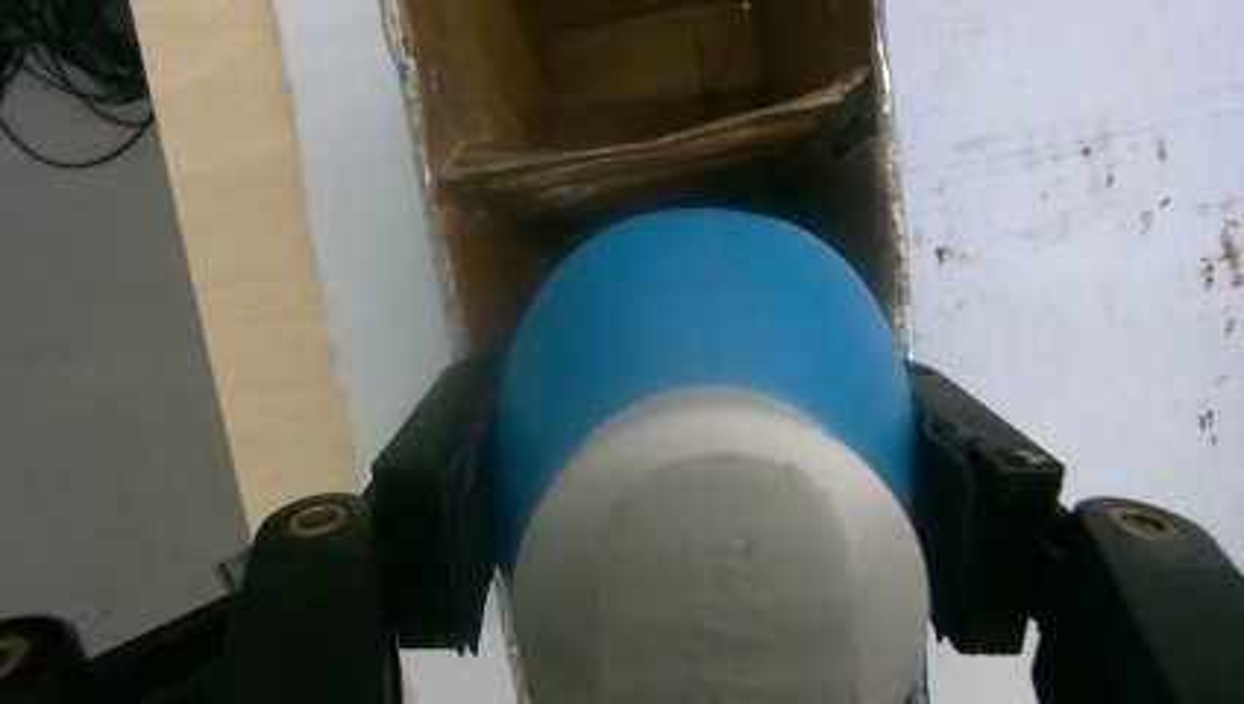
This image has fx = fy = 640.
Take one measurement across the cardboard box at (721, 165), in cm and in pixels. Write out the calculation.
Actual size ≈ 10.4 cm
Edges: (426, 176), (889, 160)
Size in pixels = √((889 - 426)² + (176 - 160)²) = 463 px
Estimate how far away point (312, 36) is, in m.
0.320
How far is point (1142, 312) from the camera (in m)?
0.291
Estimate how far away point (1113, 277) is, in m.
0.290
